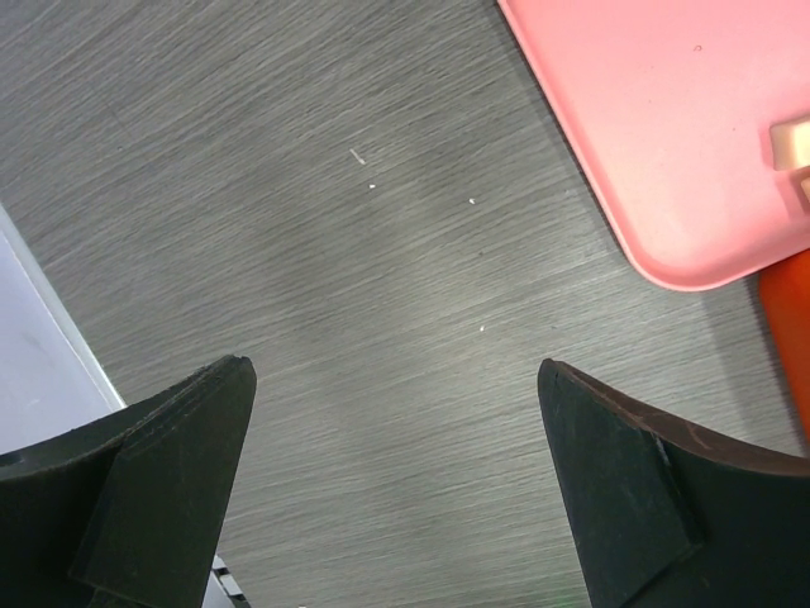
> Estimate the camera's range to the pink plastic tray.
0.231m
